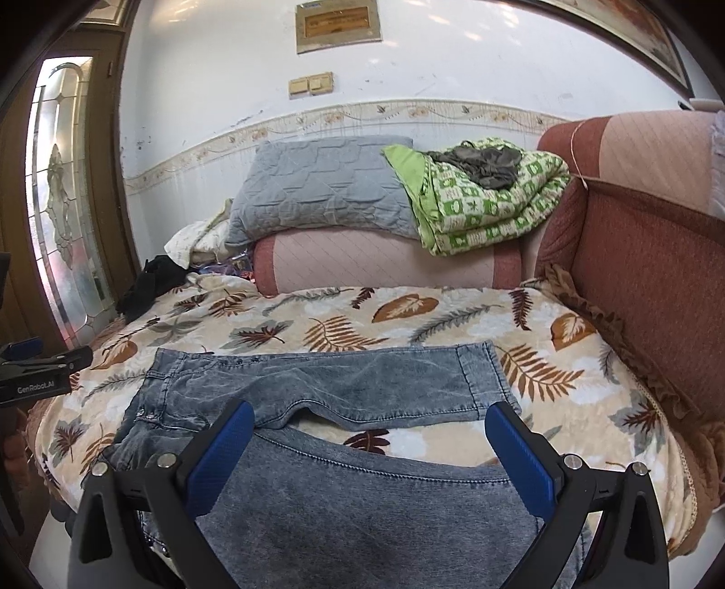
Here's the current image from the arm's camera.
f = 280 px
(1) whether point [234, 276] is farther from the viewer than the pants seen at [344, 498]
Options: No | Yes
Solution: Yes
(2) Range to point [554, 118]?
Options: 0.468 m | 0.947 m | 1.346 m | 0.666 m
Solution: 0.666 m
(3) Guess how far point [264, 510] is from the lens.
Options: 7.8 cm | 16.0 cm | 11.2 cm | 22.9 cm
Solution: 22.9 cm
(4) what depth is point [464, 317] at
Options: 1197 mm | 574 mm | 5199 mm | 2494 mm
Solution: 574 mm
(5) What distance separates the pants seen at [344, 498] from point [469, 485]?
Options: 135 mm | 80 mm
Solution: 135 mm
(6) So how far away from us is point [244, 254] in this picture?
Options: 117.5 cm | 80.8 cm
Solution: 80.8 cm
